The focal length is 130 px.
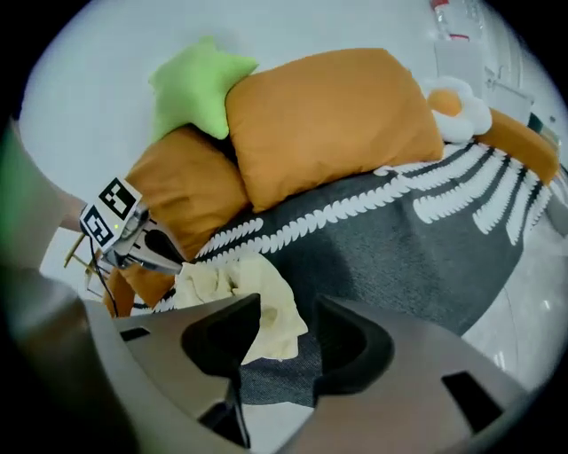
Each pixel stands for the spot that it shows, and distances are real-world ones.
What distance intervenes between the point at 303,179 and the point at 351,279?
0.684ft

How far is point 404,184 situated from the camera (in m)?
0.20

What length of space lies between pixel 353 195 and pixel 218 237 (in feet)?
1.12

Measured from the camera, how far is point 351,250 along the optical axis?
0.19m

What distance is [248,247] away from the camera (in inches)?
11.13

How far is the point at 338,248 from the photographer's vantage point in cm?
20.3

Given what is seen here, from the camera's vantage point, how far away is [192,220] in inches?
12.01

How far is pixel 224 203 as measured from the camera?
0.33 meters

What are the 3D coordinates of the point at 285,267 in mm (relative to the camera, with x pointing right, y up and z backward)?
(-1, -72, -228)

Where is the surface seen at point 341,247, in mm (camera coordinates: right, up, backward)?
(87, -35, -202)

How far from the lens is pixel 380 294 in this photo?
14.4 centimetres

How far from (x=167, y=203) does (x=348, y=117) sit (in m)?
0.44

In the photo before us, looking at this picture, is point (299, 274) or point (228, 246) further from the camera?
point (228, 246)

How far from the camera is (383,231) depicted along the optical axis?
0.18 metres

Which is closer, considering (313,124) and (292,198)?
(313,124)

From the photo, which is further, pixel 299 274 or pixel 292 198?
pixel 292 198

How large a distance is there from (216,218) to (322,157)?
29.8cm

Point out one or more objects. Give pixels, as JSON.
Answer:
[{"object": "shorts", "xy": [240, 293]}]
